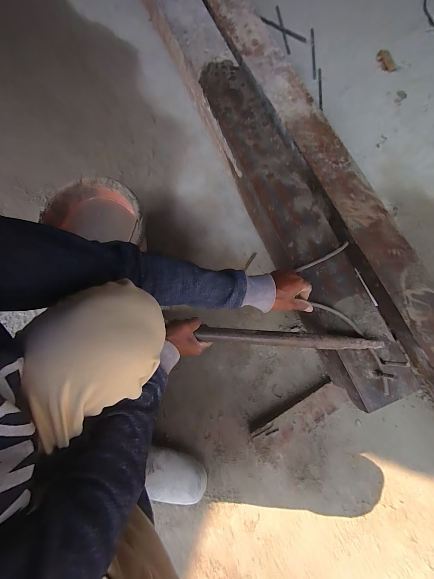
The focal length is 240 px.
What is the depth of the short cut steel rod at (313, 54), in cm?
82.2
